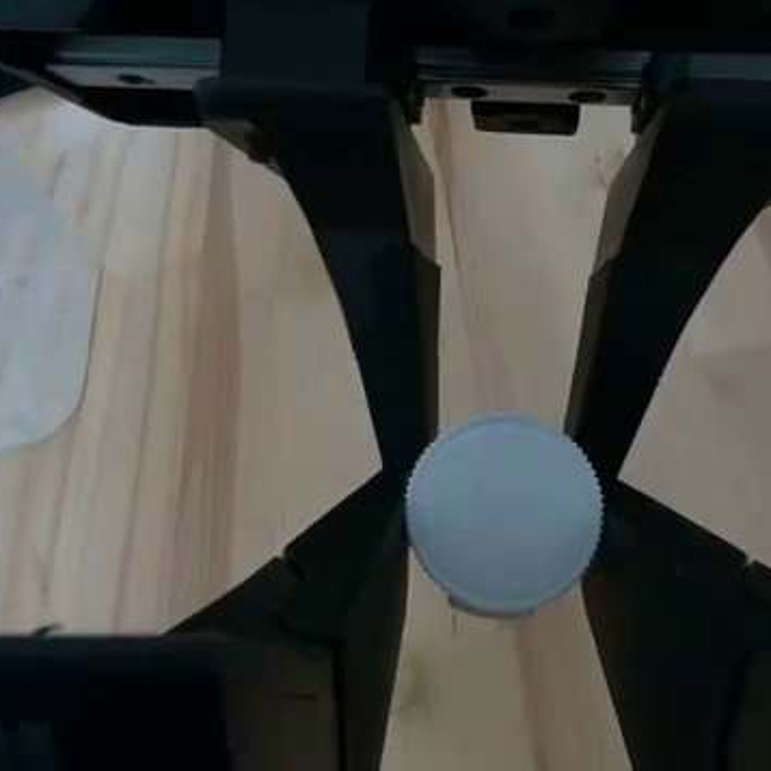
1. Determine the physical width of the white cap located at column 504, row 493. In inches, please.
I'd estimate 1.2in.
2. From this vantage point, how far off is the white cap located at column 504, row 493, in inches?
Somewhere near 4.3in.
